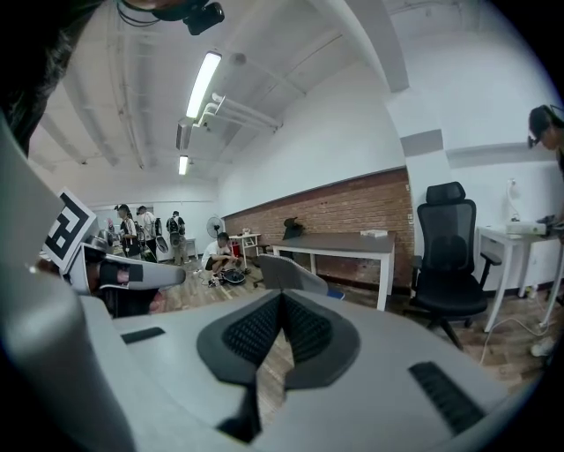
How far away from the viewer does the spot at pixel (201, 305) sit? Tell me briefly. Answer: The distance from the camera to the spot at pixel (201, 305) is 4.6 ft.
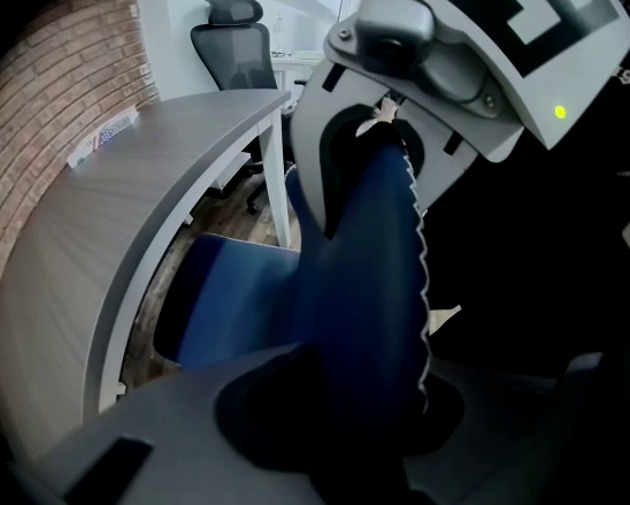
How far away from the viewer does the spot at pixel (259, 190) sit? Tell me briefly. Answer: The distance from the camera to the spot at pixel (259, 190) is 3.5 ft.
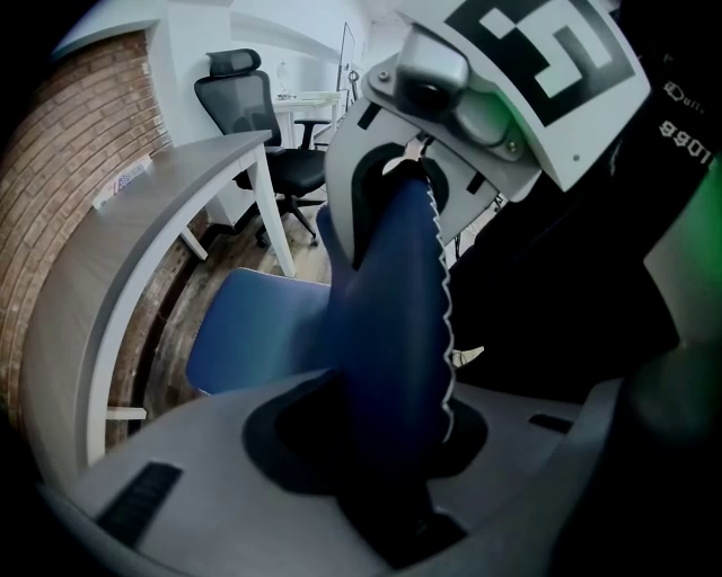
How far away from the viewer does the spot at pixel (425, 336) sit? Tell me briefly. Answer: The distance from the camera to the spot at pixel (425, 336) is 0.2 ft.
